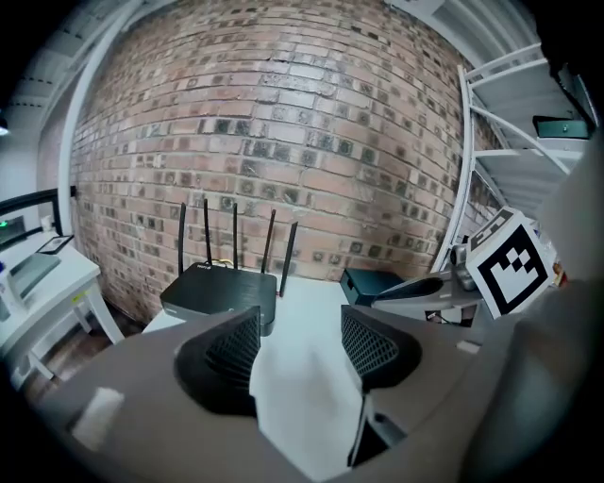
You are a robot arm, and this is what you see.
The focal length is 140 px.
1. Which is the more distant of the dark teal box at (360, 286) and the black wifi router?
The dark teal box
